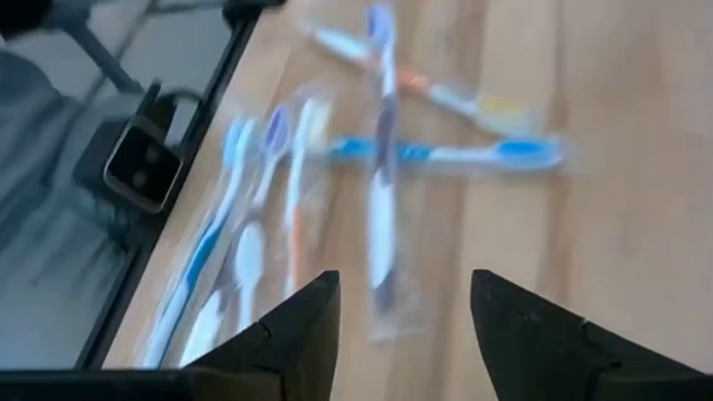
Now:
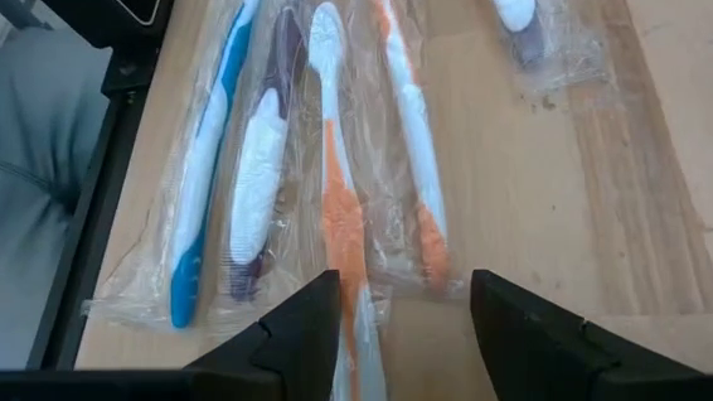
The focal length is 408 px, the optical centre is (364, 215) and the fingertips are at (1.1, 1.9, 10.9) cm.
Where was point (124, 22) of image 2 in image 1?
[141, 211]
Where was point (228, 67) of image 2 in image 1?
[193, 270]
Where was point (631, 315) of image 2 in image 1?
out of view
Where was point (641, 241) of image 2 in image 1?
out of view
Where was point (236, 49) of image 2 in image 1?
[198, 260]
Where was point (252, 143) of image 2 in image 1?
[199, 323]
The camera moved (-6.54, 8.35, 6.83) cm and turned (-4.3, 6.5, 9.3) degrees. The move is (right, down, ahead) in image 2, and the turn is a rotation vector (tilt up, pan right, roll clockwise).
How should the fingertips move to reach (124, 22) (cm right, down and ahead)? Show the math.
Same point in image 1: (141, 211)
Lens distortion: small
Corrected for the turn = (141, 211) rotated by (4.3, -6.5, -9.3) degrees = (77, 222)
Parallax in y = 222 − 22 = 200 px
Pixels from centre = 222 − 215 = 7 px
Depth = (focal length × move down − pixels from centre × move ahead) ÷ parallax = (408 × 8.35 − 7 × 6.83) ÷ 200 = (3406.8 − 47.81) ÷ 200 = 3358.99 ÷ 200 = 16.8 cm
Right of the camera ≈ -10.1 cm
Down from the camera ≈ -8.1 cm
Offset = (right, down, depth) − fingertips = (-10.1, -8.1, 16.8) − (1.1, 1.9, 10.9) = (-11.2, -10.0, 5.9) cm
Between the fingers? no
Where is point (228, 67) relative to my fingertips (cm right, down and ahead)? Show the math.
Same point in image 1: (193, 270)
Lens distortion: small
Corrected for the turn = (193, 270) rotated by (4.3, -6.5, -9.3) degrees = (147, 273)
Parallax in y = 273 − 67 = 206 px
Pixels from centre = 273 − 215 = 58 px
Depth = (focal length × move down − pixels from centre × move ahead) ÷ parallax = (408 × 8.35 − 58 × 6.83) ÷ 206 = (3406.8 − 396.14) ÷ 206 = 3010.66 ÷ 206 = 14.6 cm
Right of the camera = (x − centre x) × depth ÷ focal length = (228 − 364) × 14.6 ÷ 408 = -4.9 cm
Down from the camera = (y − centre y) × depth ÷ focal length = (67 − 215) × 14.6 ÷ 408 = -5.3 cm
Offset = (right, down, depth) − fingertips = (-4.9, -5.3, 14.6) − (1.1, 1.9, 10.9) = (-6.0, -7.2, 3.7) cm
Between the fingers? no
